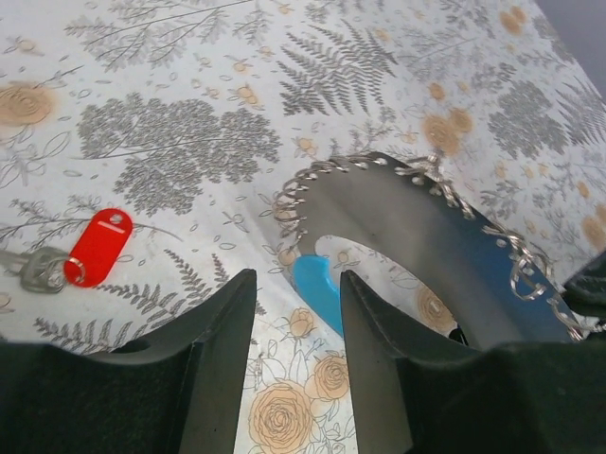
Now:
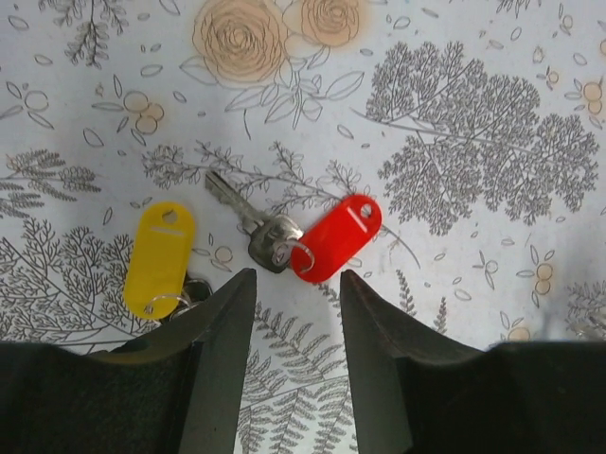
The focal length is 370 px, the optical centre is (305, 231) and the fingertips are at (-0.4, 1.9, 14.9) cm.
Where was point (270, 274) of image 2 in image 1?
[52, 296]
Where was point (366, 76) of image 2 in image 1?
[72, 133]
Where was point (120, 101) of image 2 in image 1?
out of view
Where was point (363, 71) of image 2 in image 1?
[67, 131]
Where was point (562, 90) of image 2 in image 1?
[224, 97]
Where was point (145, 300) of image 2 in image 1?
out of view
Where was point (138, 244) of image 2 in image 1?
out of view
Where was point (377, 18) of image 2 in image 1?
[63, 96]
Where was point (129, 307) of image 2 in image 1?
out of view
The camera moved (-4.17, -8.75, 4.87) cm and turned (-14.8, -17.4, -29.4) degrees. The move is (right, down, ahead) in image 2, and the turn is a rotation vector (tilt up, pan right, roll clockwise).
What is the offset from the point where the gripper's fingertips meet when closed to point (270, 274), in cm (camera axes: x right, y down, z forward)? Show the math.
In image 1: (52, 296)
Lens distortion: small
Without the rotation = (52, 296) rotated by (14.8, 17.4, 29.4) degrees = (208, 110)
Disparity in y = 110 - 274 = -164 px
Pixels from centre = 110 - 231 = -121 px
Depth = (focal length × move down - pixels from centre × move ahead) / disparity = (370 × (-8.75) - (-121) × 4.87) / (-164) = (-3237.5 - (-589.27)) / (-164) = -2648.23 / (-164) = 16.1 cm
Right of the camera = (x - centre x) × depth / focal length = (270 - 305) × 16.1 / 370 = -1.5 cm
Down from the camera = (y - centre y) × depth / focal length = (274 - 231) × 16.1 / 370 = 1.9 cm
Offset = (right, down, depth) - fingertips = (-1.5, 1.9, 16.1) - (-0.4, 1.9, 14.9) = (-1.1, 0.0, 1.2) cm
If I closed now, would that point be between the fingertips? maybe
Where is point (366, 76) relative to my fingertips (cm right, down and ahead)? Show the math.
In image 1: (72, 133)
Lens distortion: small
Without the rotation = (72, 133) rotated by (14.8, 17.4, 29.4) degrees = (283, -39)
Disparity in y = -39 - 76 = -115 px
Pixels from centre = -39 - 231 = -270 px
Depth = (focal length × move down - pixels from centre × move ahead) / disparity = (370 × (-8.75) - (-270) × 4.87) / (-115) = (-3237.5 - (-1314.9)) / (-115) = -1922.6 / (-115) = 16.7 cm
Right of the camera = (x - centre x) × depth / focal length = (366 - 305) × 16.7 / 370 = 2.8 cm
Down from the camera = (y - centre y) × depth / focal length = (76 - 231) × 16.7 / 370 = -7.0 cm
Offset = (right, down, depth) - fingertips = (2.8, -7.0, 16.7) - (-0.4, 1.9, 14.9) = (3.2, -8.9, 1.8) cm
If I closed now, would that point be between the fingertips? no
